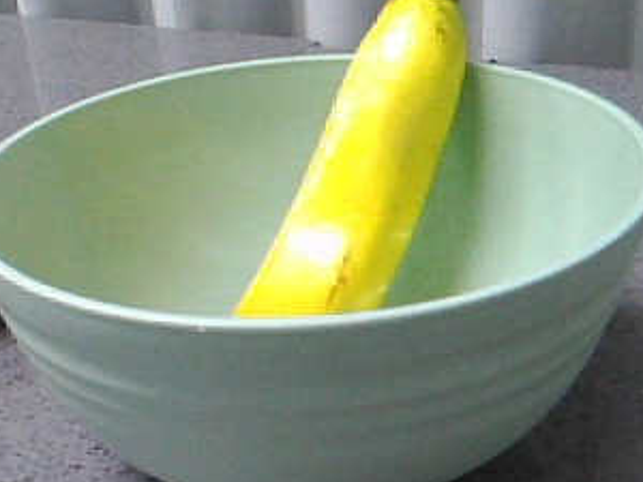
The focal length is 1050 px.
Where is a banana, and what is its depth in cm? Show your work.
Position in the image: (331, 262)
Opposite edges: (323, 137), (432, 187)
Size in pixels = sqrt((432 - 323)^2 + (187 - 137)^2) = 120 px
Real size ≈ 4.0 cm
Distance from the camera = focal length * real size / size in pixels = 1050 * 4.0 / 120 = 35.0 cm
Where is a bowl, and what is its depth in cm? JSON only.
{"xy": [123, 219], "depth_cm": 37.3}
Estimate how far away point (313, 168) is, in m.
0.350
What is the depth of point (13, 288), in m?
0.253
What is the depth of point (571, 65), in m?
0.674
